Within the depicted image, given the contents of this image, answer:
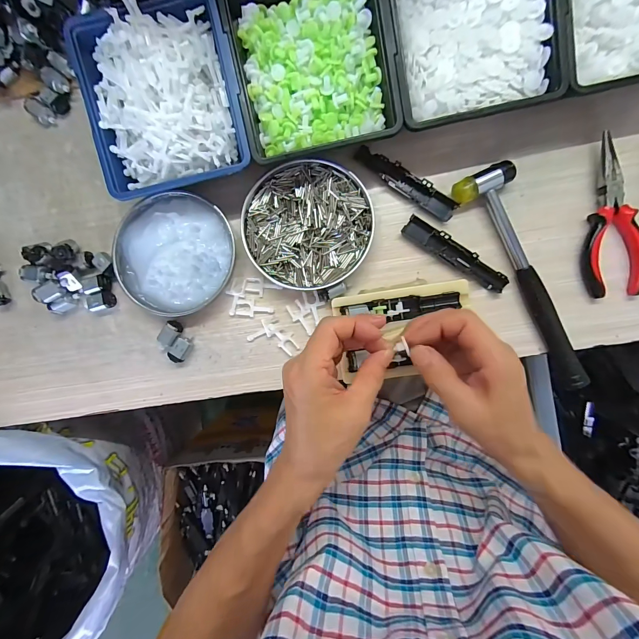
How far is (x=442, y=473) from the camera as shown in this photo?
372mm

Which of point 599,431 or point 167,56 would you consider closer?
point 167,56

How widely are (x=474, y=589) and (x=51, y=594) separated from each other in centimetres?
51.0

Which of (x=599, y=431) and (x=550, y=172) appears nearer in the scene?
(x=550, y=172)

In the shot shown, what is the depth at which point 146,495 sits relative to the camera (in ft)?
1.62

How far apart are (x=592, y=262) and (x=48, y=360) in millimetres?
602

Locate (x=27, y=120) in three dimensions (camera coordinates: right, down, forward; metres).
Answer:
(-0.349, -0.238, 0.351)

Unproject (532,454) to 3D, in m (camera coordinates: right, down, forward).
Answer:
(0.154, 0.098, 0.241)

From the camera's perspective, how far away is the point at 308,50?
288 millimetres

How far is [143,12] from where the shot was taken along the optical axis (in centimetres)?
27.1

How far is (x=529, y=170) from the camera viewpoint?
343mm

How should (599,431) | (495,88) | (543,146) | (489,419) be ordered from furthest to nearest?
(599,431) > (543,146) > (495,88) > (489,419)

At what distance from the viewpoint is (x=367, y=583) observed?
0.879 ft

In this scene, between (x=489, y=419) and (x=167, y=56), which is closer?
(x=489, y=419)

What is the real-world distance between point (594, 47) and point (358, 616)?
1.704ft

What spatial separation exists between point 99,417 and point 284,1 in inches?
21.52

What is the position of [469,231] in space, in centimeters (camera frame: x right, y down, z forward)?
(16.1, -9.6, 35.0)

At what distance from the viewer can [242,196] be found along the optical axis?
0.32 meters

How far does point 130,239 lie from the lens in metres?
0.33

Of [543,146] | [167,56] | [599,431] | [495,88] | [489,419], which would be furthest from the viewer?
[599,431]

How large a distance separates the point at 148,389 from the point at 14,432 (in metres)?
0.18

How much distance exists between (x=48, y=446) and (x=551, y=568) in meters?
0.51

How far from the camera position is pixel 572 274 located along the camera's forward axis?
13.51 inches
